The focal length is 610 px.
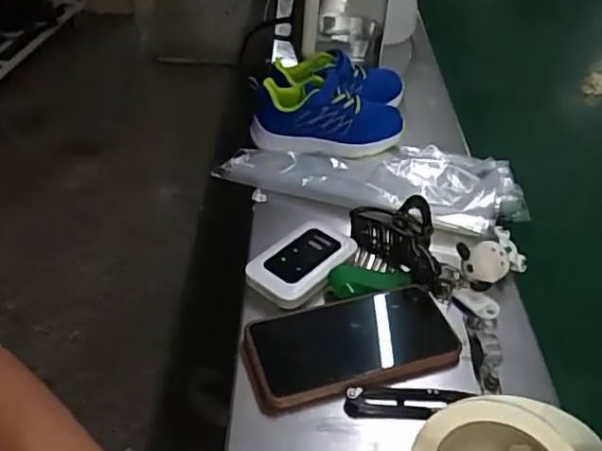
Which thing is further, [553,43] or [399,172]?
[553,43]

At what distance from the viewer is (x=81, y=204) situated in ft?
5.852

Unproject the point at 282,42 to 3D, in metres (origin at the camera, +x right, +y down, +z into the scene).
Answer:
(-0.029, -0.284, 0.950)

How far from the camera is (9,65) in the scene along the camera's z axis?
2124mm

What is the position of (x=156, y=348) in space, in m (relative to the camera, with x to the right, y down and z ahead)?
(-0.326, 0.277, 1.385)

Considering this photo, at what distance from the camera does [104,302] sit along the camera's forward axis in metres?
1.463

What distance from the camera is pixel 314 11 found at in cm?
79.7

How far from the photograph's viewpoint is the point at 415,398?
454 millimetres

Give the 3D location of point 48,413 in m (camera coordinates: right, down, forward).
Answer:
(-0.135, 0.100, 0.327)

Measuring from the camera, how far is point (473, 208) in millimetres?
595

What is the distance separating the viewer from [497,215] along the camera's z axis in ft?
2.011

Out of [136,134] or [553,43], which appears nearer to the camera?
[553,43]

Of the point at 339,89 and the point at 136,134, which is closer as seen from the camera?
the point at 339,89

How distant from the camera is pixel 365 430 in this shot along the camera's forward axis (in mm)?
435

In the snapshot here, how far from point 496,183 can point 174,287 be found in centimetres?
102.2

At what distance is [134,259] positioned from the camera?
61.70 inches

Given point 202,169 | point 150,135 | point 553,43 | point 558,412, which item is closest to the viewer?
point 558,412

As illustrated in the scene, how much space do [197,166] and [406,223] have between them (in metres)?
1.329

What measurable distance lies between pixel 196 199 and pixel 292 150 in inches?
42.28

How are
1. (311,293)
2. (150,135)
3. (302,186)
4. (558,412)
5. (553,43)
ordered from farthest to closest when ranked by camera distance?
(150,135) → (553,43) → (302,186) → (311,293) → (558,412)

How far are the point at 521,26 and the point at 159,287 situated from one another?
3.233 feet

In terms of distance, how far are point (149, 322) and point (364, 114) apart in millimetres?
922

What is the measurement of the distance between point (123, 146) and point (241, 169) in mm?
1444
